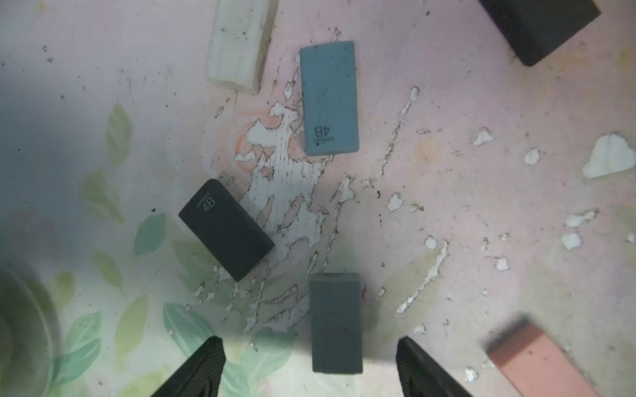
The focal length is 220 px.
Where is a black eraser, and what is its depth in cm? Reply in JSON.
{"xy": [215, 217], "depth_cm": 10.7}
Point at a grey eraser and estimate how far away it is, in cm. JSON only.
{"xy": [334, 328], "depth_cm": 10.4}
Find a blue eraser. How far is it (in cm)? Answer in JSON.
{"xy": [328, 61], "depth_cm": 9.8}
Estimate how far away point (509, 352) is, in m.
0.10
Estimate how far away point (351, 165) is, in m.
0.11
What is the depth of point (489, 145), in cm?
10.1
